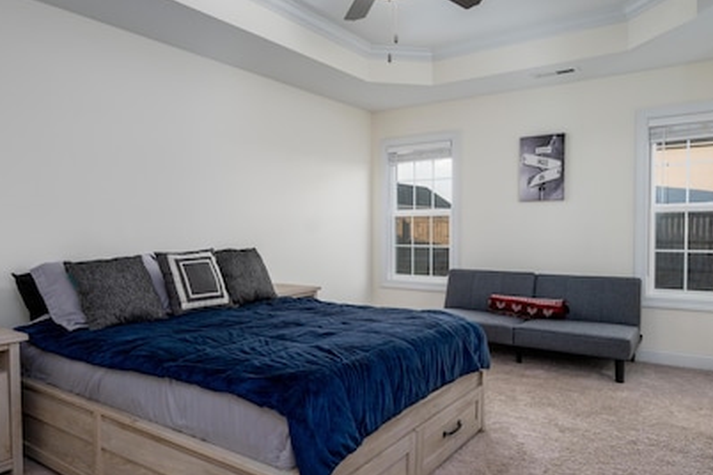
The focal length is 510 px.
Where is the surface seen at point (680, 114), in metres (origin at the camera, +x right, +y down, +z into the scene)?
(2.73, -1.04, 4.35)

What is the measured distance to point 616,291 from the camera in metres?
4.44

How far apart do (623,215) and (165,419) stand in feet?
13.7

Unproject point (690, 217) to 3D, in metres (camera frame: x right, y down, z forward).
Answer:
(2.87, -0.17, 4.41)

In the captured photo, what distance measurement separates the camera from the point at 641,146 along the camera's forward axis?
4524 mm

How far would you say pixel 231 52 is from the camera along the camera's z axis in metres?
4.02

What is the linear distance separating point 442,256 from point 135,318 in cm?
359

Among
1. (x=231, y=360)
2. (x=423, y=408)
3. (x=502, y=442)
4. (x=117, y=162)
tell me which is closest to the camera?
(x=231, y=360)

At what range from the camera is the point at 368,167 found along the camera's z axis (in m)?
6.05

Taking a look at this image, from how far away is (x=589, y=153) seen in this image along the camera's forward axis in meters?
4.77

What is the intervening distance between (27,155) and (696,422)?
4407mm

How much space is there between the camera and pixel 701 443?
2.86m

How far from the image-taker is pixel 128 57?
3634 mm

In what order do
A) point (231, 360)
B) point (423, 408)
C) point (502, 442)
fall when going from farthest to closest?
point (502, 442), point (423, 408), point (231, 360)

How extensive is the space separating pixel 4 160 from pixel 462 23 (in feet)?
11.4

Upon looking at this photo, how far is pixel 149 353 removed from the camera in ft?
7.15

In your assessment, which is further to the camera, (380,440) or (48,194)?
(48,194)

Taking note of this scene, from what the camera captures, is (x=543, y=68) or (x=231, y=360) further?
(x=543, y=68)

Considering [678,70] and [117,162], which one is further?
[678,70]

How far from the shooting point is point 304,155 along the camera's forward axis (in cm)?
513

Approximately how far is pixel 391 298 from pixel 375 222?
0.92 m

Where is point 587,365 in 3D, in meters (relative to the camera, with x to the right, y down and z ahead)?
(2.00, 1.11, 4.41)

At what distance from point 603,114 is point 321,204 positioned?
2816 mm
